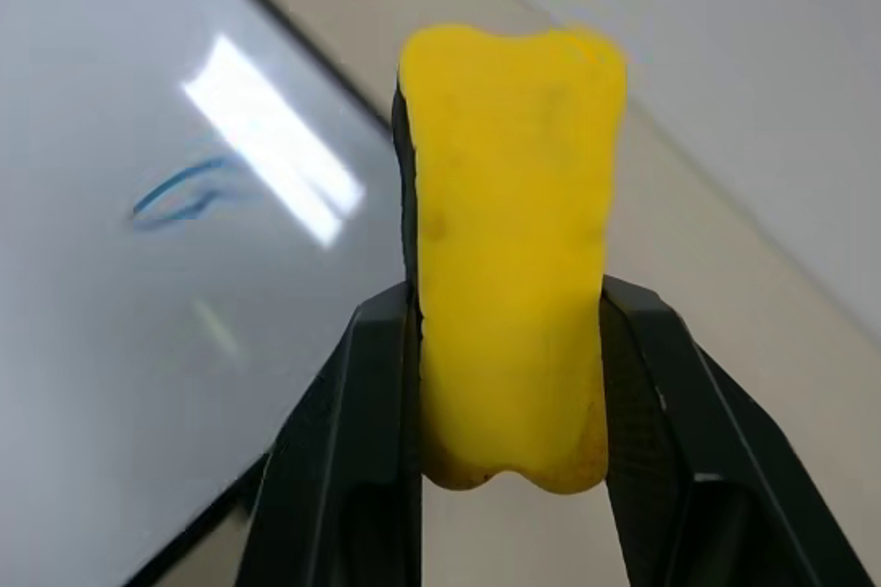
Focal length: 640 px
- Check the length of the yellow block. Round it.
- 6 centimetres
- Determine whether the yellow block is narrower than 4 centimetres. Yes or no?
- Yes
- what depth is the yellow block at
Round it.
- 9 centimetres
